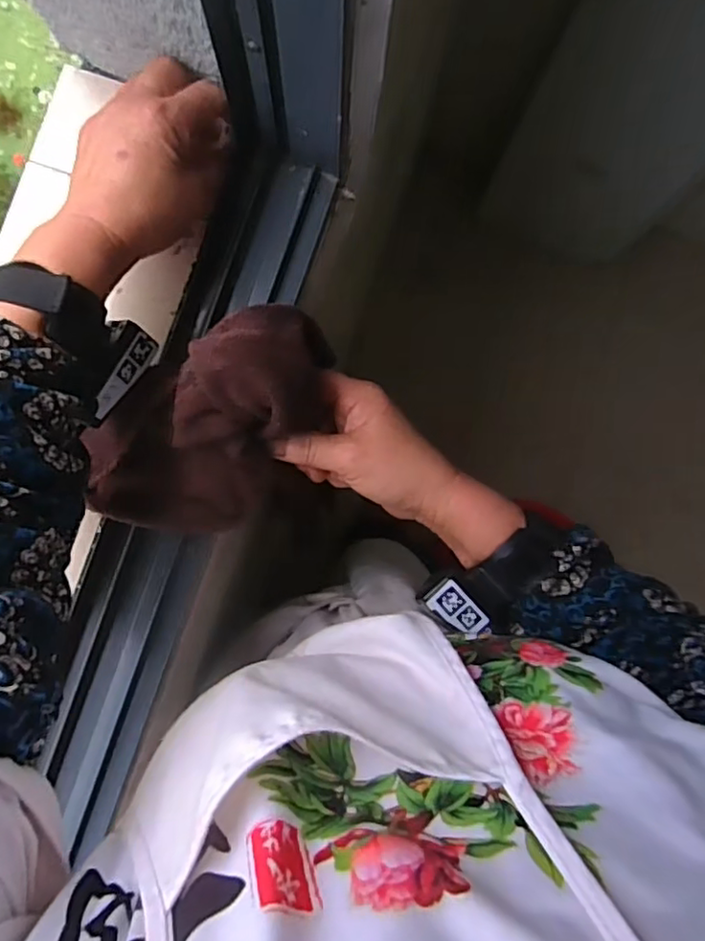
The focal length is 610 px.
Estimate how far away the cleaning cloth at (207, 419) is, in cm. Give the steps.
Edges: (102, 516), (308, 315)
Real size ~ 17.9 cm
Size in pixels = sqrt((308 - 102)**2 + (516 - 315)**2) = 288 px
Depth = focal length * real size / size in pixels = 610 * 17.9 / 288 = 37.9 cm
